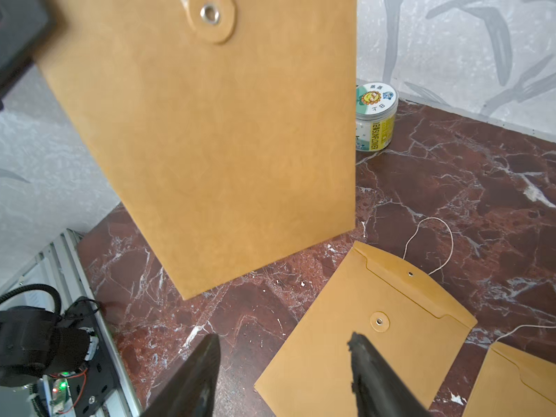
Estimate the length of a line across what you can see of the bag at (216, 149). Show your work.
Actual size: about 17.2 cm
Edges: (89, 149), (354, 149)
Size in pixels = 354 - 89 = 265 px
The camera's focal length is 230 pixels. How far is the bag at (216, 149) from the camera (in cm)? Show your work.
Depth = focal length * actual size / size in pixels = 230 * 17.2 / 265 = 14.9 cm
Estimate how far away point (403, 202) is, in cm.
39.4
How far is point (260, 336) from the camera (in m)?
0.356
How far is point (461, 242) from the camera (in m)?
0.343
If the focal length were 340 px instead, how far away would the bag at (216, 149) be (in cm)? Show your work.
Depth = focal length * actual size / size in pixels = 340 * 17.2 / 265 = 22.1 cm
